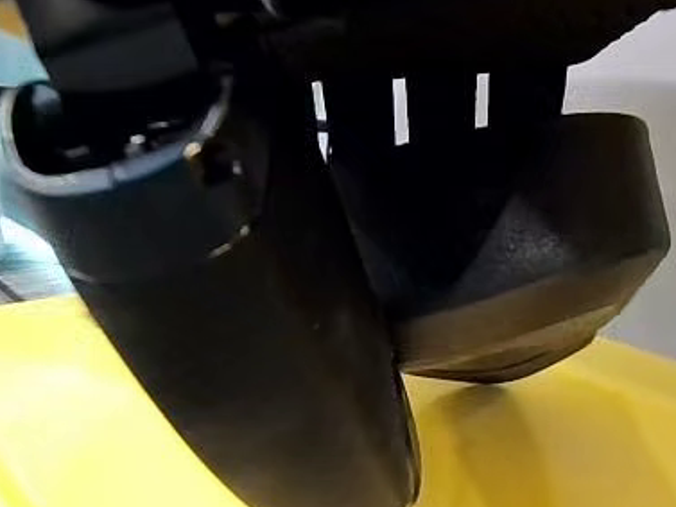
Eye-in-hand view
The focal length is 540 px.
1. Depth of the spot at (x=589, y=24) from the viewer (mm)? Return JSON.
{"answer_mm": 63}
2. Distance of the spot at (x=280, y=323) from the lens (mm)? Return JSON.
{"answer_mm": 66}
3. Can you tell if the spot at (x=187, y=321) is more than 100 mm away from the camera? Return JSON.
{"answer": false}
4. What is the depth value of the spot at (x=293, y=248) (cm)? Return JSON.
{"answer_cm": 6.5}
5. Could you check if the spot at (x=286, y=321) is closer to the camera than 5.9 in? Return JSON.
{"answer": true}
